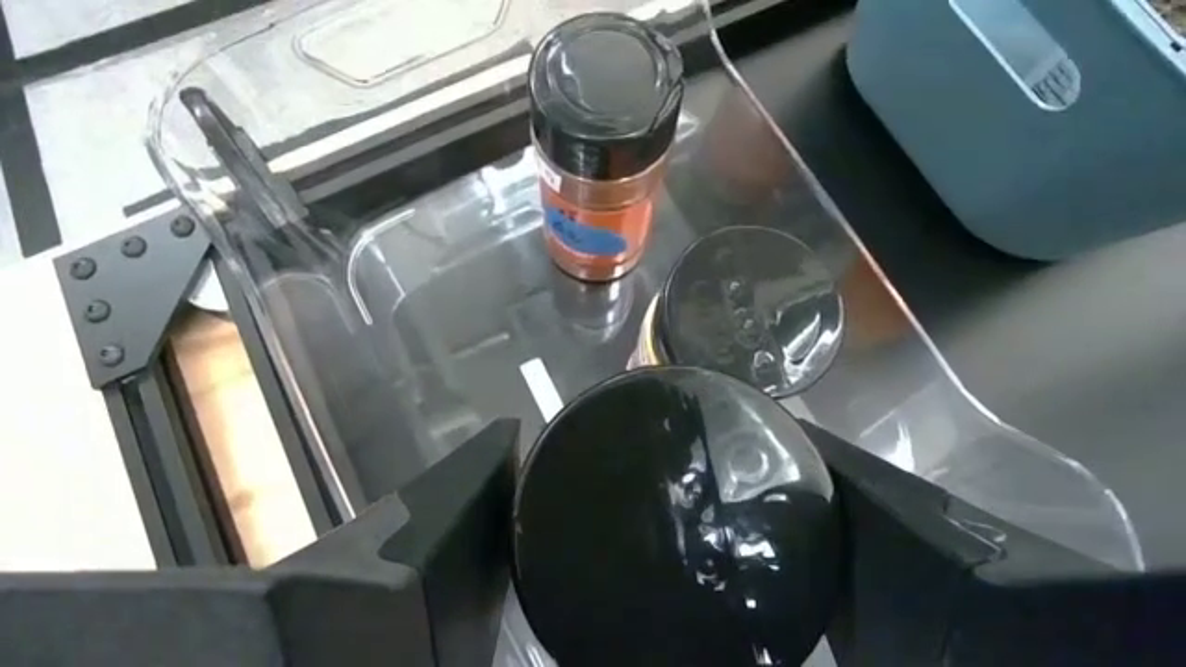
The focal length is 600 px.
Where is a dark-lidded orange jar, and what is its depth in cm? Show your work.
Position in the image: (606, 65)
Edges: (536, 147), (669, 147)
Size in pixels = 669 - 536 = 133 px
True size ≈ 4.0 cm
Depth = focal length * true size / size in pixels = 600 * 4.0 / 133 = 18.0 cm
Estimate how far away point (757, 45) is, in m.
0.300
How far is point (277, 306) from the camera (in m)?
0.246
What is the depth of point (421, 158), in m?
0.265
